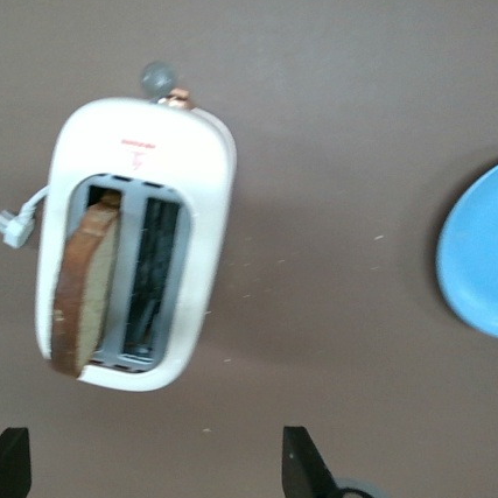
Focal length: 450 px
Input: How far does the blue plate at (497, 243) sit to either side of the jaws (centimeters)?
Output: Maybe 32.5cm to the right.
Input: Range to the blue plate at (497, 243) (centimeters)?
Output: About 45.4cm.
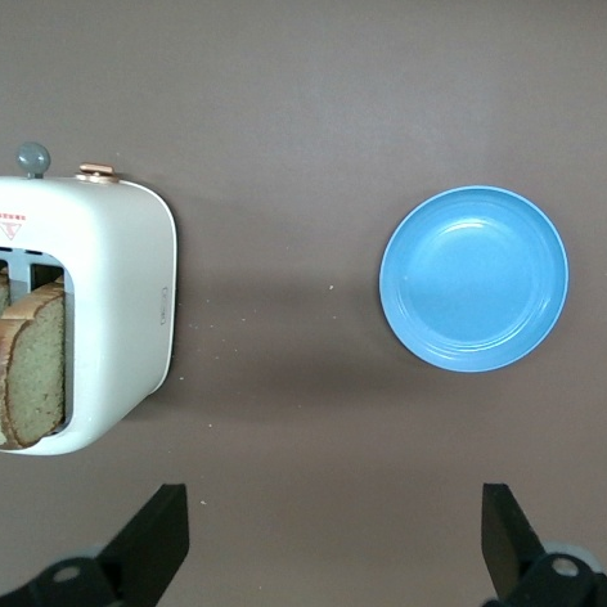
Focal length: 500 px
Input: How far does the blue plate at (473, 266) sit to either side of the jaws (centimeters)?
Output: Maybe 12.3cm to the right.
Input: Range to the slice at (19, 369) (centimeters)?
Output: About 33.3cm.
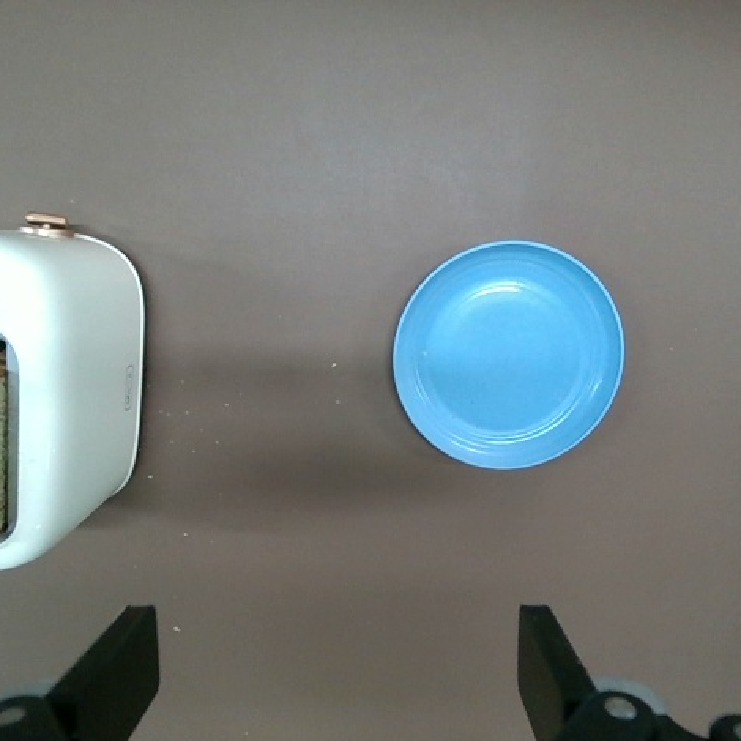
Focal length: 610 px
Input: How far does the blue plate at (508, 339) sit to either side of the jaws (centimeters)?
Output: Maybe 12.3cm to the right.
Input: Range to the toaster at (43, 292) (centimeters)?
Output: About 37.5cm.
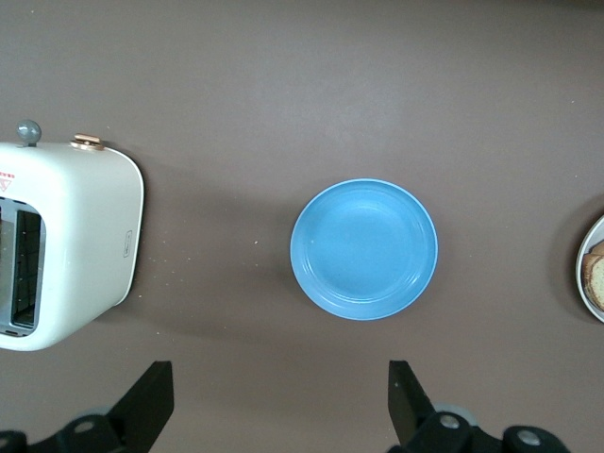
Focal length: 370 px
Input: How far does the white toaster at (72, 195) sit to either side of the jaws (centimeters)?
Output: Maybe 22.7cm to the left.
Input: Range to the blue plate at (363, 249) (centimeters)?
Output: About 51.4cm.
